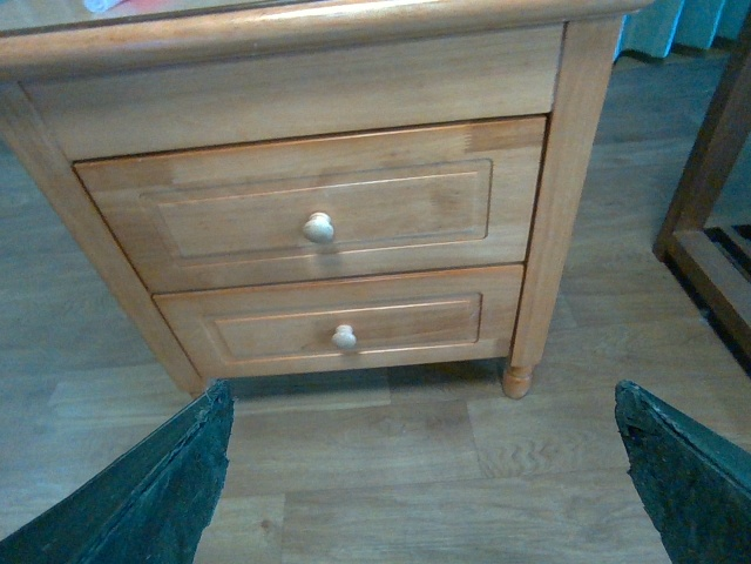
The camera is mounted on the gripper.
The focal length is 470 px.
Question: What's the actual width across the round wooden knob seen at <319, 228> (cm)?
Answer: 2.5

Question: Is it the round wooden knob seen at <319, 228> or the dresser leg seen at <518, 376> that's farther from the camera?
Answer: dresser leg

